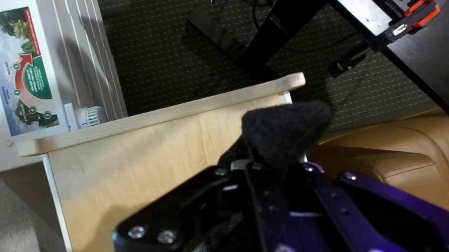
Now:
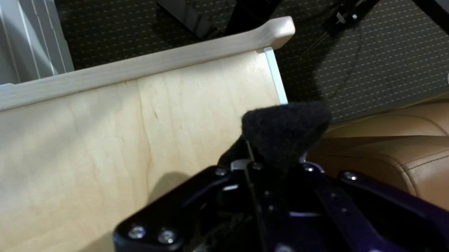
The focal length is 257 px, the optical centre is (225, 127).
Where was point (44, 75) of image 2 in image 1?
[104, 90]
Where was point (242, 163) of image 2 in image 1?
on the gripper
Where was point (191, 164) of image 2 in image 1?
hidden
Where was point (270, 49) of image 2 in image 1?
[288, 92]
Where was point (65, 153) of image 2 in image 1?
[153, 162]
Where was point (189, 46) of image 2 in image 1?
[233, 92]
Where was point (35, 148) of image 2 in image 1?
[135, 158]
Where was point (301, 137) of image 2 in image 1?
on the gripper
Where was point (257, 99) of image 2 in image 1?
hidden
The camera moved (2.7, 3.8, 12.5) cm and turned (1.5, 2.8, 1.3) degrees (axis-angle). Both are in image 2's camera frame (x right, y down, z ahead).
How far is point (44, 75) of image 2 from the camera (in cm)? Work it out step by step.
Match in image 1: (104, 90)
Lens distortion: small
Corrected for the turn = (104, 90) rotated by (-1.5, -2.8, -1.3) degrees = (88, 99)
Shift in x = 88 − 44 = 44 px
Pixels from centre = 88 − 225 = -137 px
Depth = (focal length × move right − pixels from centre × move ahead) / shift = (257 × 2.7 − (-137) × 12.5) / 44 = (693.9 − (-1712.5)) / 44 = 2406.4 / 44 = 54.7 cm
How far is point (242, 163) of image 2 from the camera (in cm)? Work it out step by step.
Match in image 1: it moves with the camera, so can't triangulate
Depth ≈ 14.0 cm
